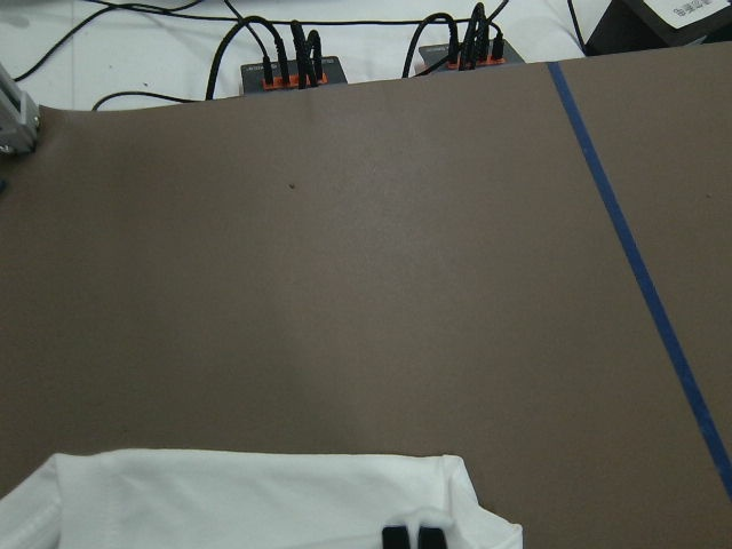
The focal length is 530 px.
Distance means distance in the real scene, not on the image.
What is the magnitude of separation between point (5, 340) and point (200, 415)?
0.390ft

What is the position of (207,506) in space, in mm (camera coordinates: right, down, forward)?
(-82, 120, 272)

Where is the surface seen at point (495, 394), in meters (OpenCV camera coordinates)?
(0.075, 0.071, 0.309)

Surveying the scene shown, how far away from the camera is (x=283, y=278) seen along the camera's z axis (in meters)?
0.325

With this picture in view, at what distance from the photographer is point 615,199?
1.209 ft

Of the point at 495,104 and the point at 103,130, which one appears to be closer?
the point at 103,130

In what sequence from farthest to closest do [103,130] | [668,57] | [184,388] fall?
[668,57], [103,130], [184,388]

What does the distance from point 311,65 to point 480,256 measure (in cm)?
24.5

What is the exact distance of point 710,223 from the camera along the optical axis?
0.367 metres

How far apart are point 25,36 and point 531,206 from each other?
0.502 meters

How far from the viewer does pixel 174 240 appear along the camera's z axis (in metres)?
0.328

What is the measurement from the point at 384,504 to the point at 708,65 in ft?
1.383

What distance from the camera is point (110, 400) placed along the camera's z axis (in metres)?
0.288

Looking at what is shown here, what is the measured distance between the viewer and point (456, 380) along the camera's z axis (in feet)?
1.017

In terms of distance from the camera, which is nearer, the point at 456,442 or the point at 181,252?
the point at 456,442

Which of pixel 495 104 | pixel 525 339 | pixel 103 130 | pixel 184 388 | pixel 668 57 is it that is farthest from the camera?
pixel 668 57

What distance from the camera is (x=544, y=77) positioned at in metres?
0.406

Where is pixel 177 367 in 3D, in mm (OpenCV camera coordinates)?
(-107, 54, 298)

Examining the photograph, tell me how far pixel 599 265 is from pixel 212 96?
322mm

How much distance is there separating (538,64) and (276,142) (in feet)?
0.701

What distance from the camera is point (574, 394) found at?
31.2cm

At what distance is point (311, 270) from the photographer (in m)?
0.328

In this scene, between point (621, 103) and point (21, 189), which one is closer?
point (21, 189)
